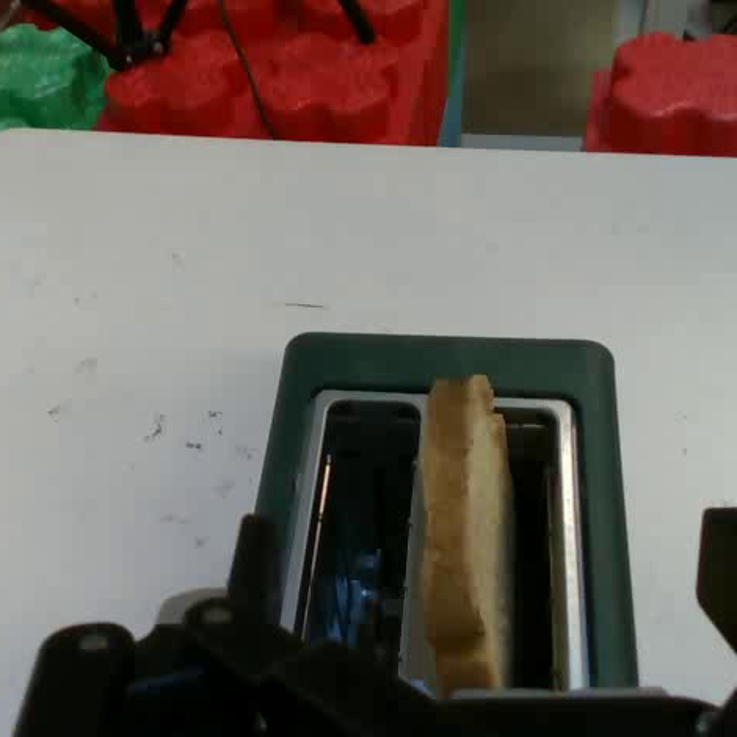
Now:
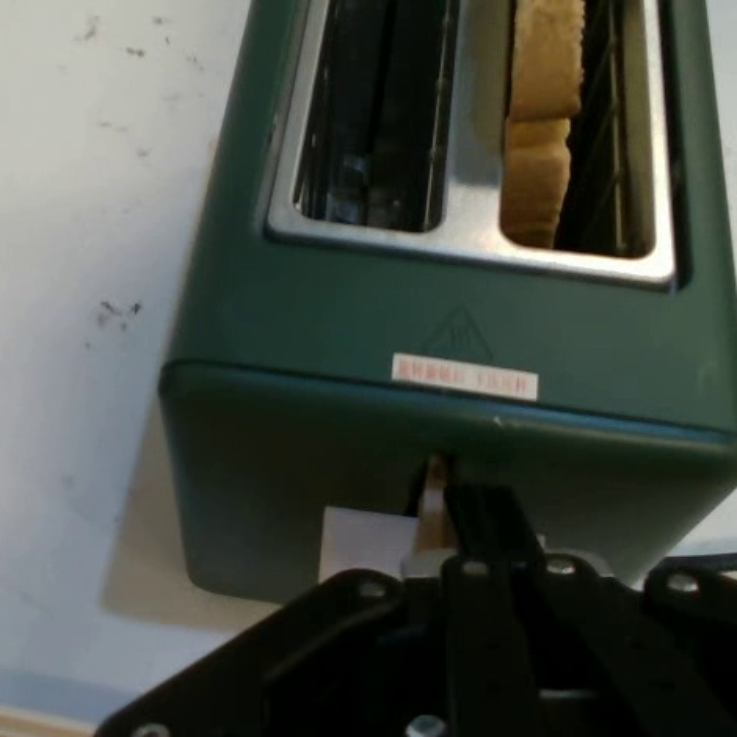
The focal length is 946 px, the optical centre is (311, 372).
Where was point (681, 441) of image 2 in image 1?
out of view
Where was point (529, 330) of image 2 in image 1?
out of view
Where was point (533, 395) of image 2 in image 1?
out of view
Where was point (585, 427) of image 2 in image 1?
out of view
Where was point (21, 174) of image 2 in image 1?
[100, 573]
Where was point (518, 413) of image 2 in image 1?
out of view
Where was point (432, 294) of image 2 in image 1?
out of view
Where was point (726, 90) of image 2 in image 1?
[716, 438]
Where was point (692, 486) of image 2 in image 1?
out of view
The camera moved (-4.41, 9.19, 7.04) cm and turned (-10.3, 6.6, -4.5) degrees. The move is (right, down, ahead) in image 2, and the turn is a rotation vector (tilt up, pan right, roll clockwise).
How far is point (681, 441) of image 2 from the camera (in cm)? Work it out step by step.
Same point in image 1: out of view, so can't triangulate
Depth by eye ≈ 18.9 cm
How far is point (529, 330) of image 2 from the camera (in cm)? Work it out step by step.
Same point in image 1: out of view, so can't triangulate
Depth by eye ≈ 19.8 cm
